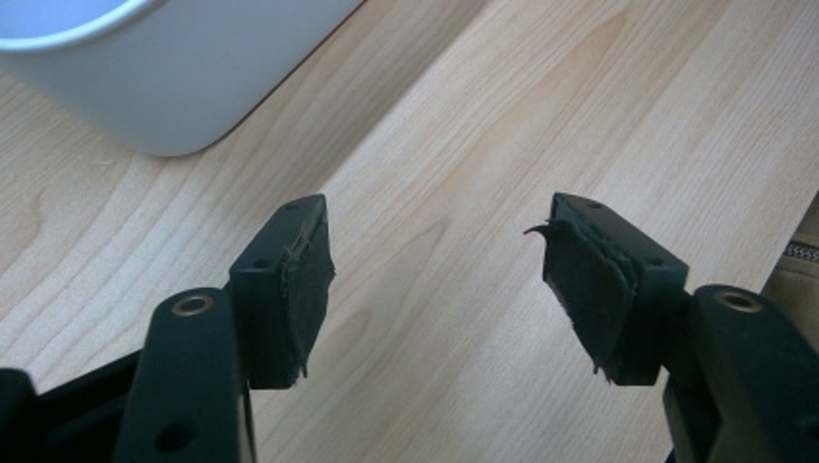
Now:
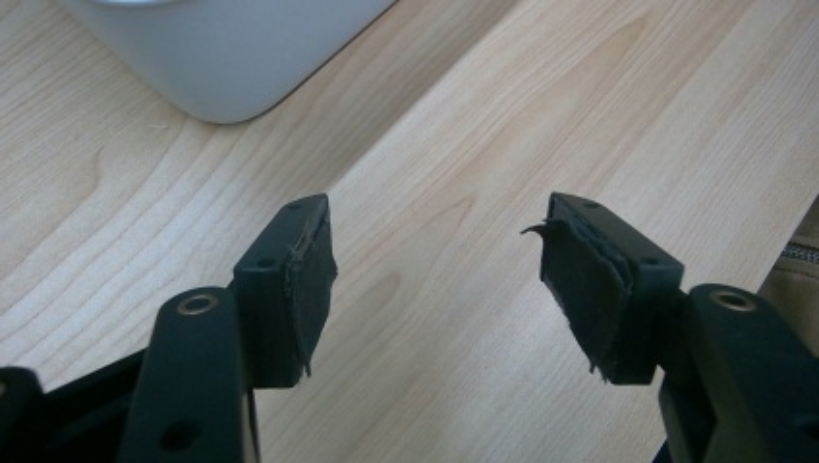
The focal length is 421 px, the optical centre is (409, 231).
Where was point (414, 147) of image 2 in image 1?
[381, 169]
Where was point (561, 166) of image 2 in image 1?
[540, 181]
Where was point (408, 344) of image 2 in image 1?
[382, 385]
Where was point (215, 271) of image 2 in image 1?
hidden
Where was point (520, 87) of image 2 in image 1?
[493, 97]
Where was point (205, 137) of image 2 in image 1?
[155, 172]
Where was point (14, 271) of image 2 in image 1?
out of view
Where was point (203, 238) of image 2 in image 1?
[158, 282]
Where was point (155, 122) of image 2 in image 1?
[100, 158]
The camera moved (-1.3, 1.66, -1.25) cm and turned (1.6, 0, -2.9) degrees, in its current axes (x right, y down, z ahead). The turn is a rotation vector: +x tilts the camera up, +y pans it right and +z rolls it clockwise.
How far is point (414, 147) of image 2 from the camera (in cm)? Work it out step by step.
Match in image 1: (381, 169)
Lens distortion: small
Corrected for the turn = (381, 169) rotated by (-1.6, 0, 2.9) degrees = (384, 180)
Shift in y = 180 - 147 = 33 px
Pixels from centre = 180 - 231 = -51 px
Depth = (focal length * move down - pixels from centre * move ahead) / shift = (421 * 1.66 - (-51) * (-1.25)) / 33 = (698.86 - 63.75) / 33 = 635.11 / 33 = 19.2 cm
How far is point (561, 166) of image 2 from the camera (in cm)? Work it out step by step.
Match in image 1: (540, 181)
Lens distortion: small
Corrected for the turn = (540, 181) rotated by (-1.6, 0, 2.9) degrees = (542, 200)
Shift in y = 200 - 166 = 34 px
Pixels from centre = 200 - 231 = -31 px
Depth = (focal length * move down - pixels from centre * move ahead) / shift = (421 * 1.66 - (-31) * (-1.25)) / 34 = (698.86 - 38.75) / 34 = 660.11 / 34 = 19.4 cm
